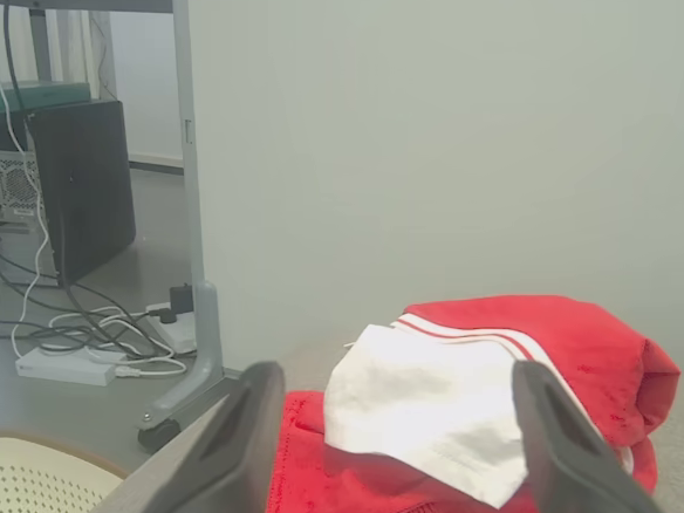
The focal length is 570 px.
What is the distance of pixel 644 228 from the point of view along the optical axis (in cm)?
69.5

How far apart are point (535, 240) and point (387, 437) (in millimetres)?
554

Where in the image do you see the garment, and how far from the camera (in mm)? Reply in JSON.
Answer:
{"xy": [466, 426], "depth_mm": 252}

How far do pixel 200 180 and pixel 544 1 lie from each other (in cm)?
54.4

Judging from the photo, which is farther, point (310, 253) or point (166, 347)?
point (166, 347)

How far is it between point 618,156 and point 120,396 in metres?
0.969

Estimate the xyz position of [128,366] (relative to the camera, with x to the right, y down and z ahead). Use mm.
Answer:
(-442, 232, 1231)

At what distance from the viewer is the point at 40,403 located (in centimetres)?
110.9

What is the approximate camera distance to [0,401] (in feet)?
3.660

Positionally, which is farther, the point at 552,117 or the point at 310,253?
the point at 310,253

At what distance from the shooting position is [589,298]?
28.95 inches

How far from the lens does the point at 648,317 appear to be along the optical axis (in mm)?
712

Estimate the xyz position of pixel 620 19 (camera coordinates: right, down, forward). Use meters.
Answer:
(0.316, -0.270, 0.659)

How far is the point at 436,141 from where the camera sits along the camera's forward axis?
0.776 meters

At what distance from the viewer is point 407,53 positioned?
764 mm

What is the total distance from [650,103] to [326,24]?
0.417 m

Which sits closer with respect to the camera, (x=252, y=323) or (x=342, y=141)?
(x=342, y=141)

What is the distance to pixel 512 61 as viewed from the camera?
0.715 meters
